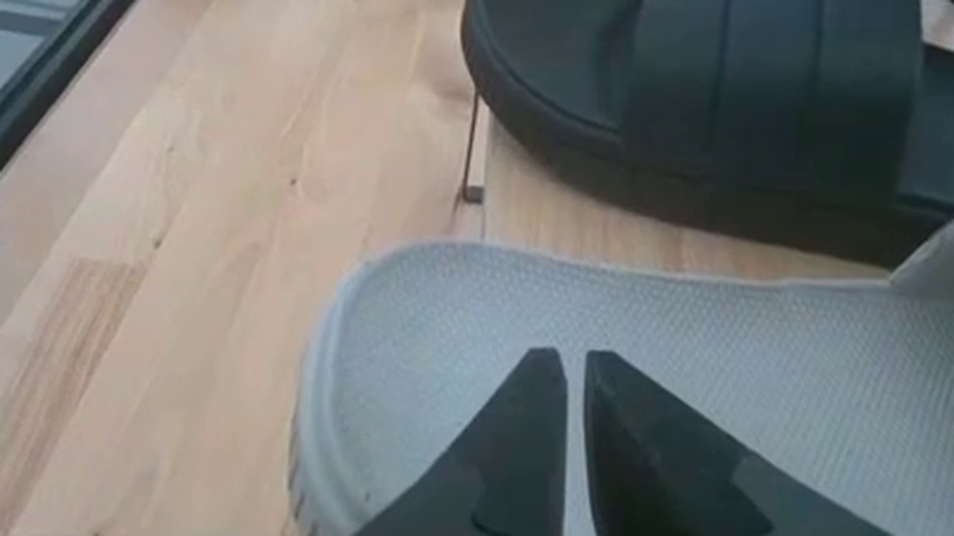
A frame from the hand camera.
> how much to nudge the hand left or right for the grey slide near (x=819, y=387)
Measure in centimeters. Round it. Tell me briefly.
For the grey slide near (x=819, y=387): 5 centimeters to the right.
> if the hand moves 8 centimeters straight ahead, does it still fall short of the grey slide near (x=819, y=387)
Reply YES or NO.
NO
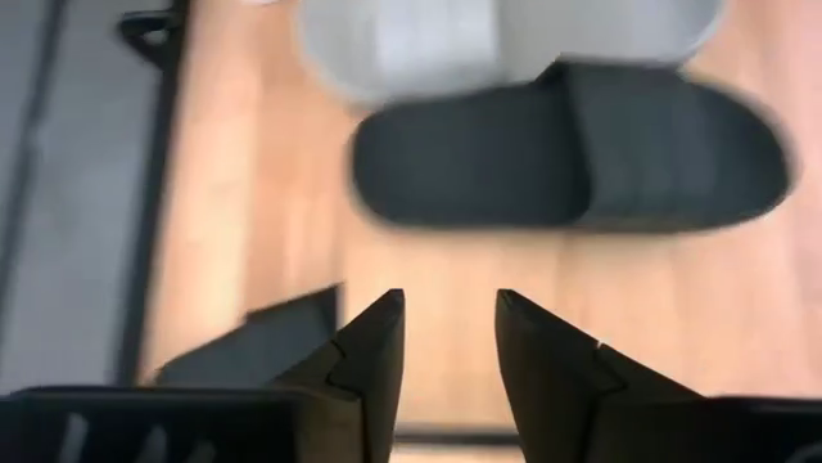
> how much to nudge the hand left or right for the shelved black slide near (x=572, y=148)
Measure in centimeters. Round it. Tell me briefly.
For the shelved black slide near (x=572, y=148): 8 centimeters to the right.
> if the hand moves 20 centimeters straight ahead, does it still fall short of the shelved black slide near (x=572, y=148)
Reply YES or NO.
NO
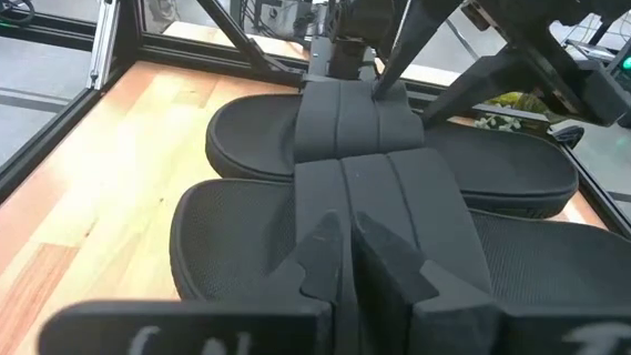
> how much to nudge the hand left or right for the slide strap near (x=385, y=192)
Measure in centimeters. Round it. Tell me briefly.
For the slide strap near (x=385, y=192): 2 centimeters to the right.
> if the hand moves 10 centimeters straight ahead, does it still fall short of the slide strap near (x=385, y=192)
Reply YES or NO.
NO
